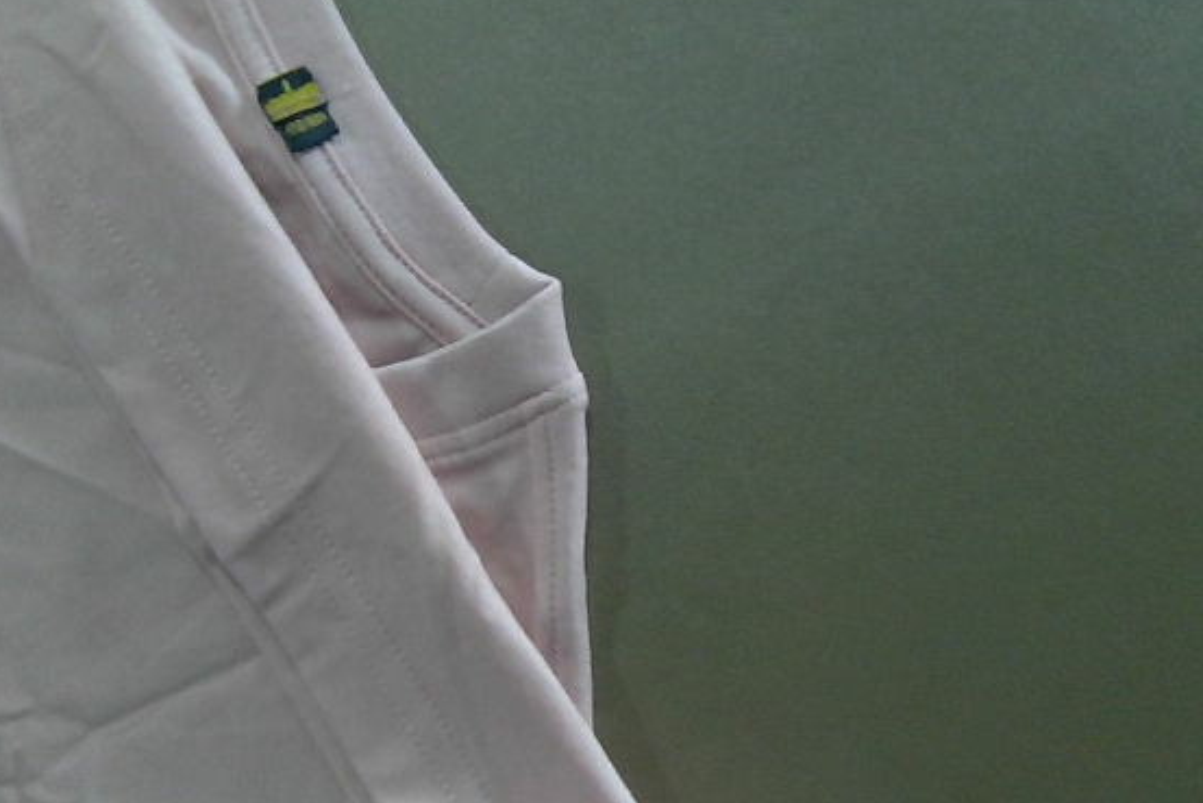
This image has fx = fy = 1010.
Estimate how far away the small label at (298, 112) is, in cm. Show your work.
Actual size ≈ 1.7 cm
Edges: (279, 74), (314, 144)
Apparent size = √((314 - 279)² + (144 - 74)²) = 78 px
Distance from the camera = focal length × actual size / apparent size = 1010 × 1.7 / 78 = 22.0 cm
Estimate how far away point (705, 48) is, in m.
0.21
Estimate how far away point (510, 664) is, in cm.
19.4
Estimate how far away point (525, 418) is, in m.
0.20
